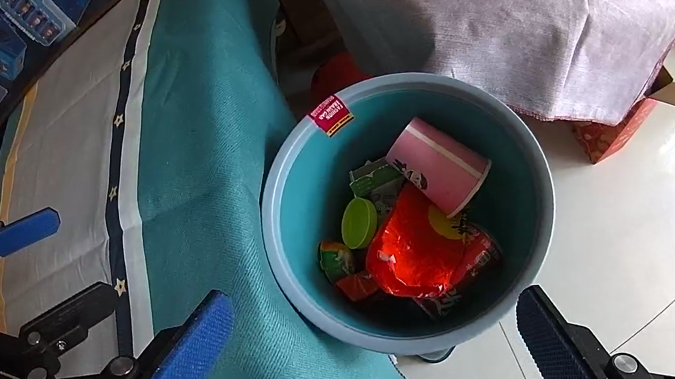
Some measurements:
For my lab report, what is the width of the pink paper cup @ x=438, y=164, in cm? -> approx. 5.6 centimeters
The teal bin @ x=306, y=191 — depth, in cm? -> approx. 33.6 centimeters
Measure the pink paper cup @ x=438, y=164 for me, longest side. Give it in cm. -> approx. 8.5 centimeters
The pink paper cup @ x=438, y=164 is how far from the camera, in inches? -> approx. 12.0 inches
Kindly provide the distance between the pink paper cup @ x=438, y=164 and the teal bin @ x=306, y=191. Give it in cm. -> approx. 12.9 centimeters
